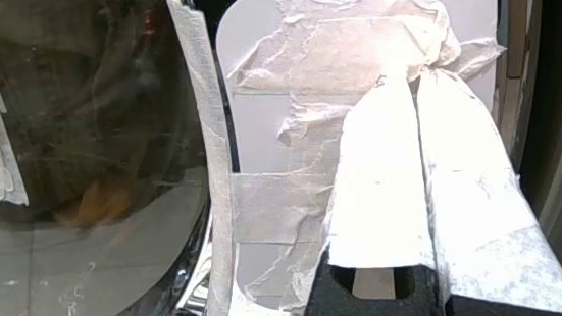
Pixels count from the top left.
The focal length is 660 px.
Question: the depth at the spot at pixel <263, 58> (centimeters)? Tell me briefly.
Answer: Depth: 13.5cm.

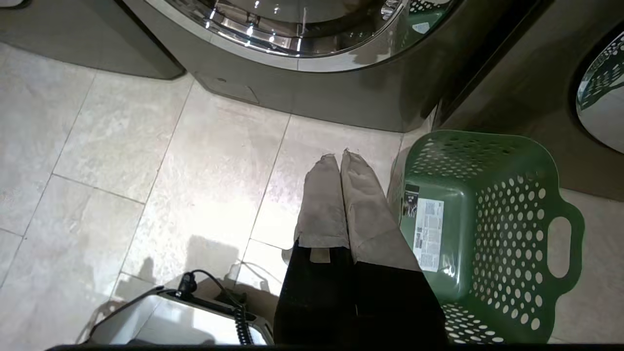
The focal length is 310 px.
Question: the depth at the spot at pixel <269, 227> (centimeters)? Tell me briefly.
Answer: Depth: 89.9cm.

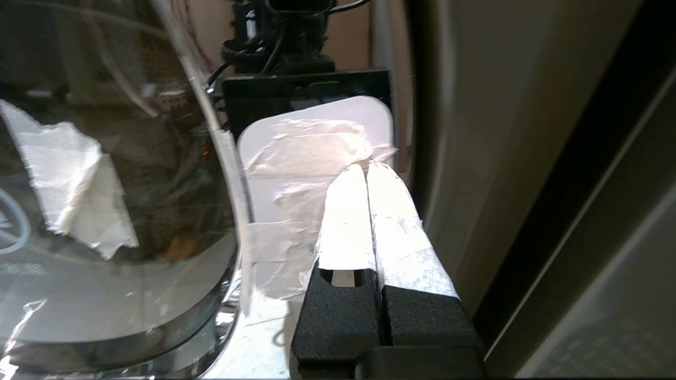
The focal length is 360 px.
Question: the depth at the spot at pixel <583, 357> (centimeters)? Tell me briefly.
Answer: Depth: 22.5cm.

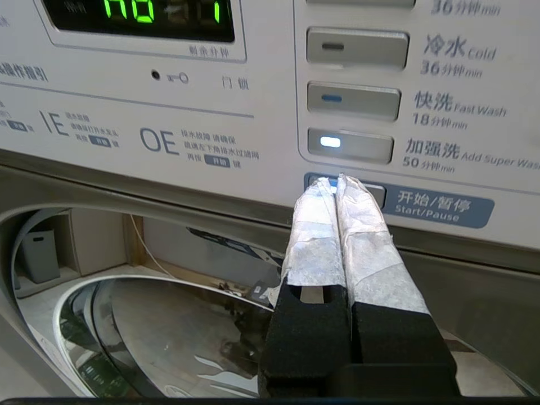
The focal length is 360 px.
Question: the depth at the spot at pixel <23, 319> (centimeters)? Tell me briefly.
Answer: Depth: 43.0cm.

